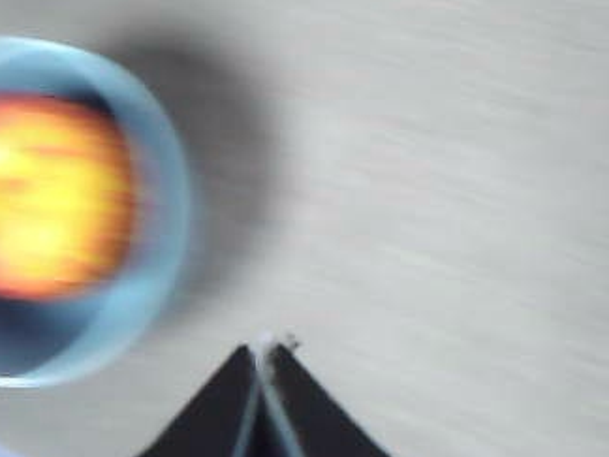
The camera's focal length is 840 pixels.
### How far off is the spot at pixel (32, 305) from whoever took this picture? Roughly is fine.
Somewhere near 33 centimetres.

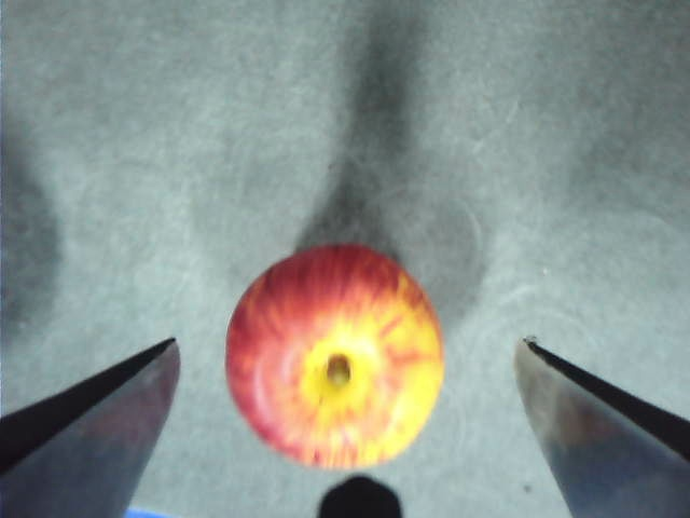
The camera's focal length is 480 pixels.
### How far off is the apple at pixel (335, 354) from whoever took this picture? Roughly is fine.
Somewhere near 15 centimetres.

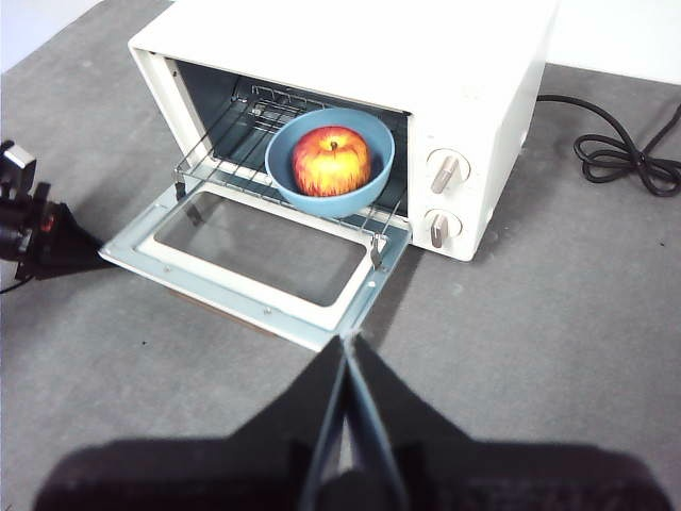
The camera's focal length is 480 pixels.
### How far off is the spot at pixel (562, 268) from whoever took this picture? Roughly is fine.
Somewhere near 51 centimetres.

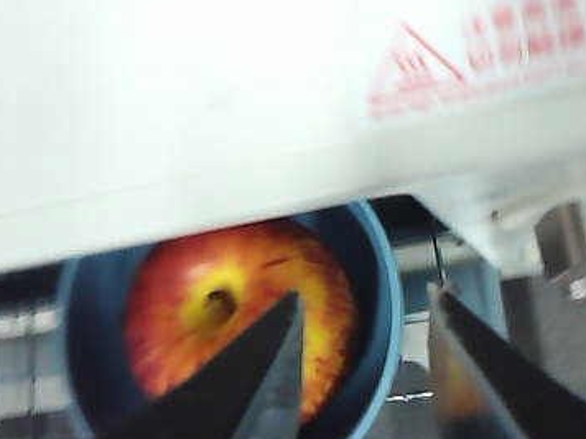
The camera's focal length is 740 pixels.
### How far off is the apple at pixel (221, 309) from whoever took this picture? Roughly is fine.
Somewhere near 23 centimetres.

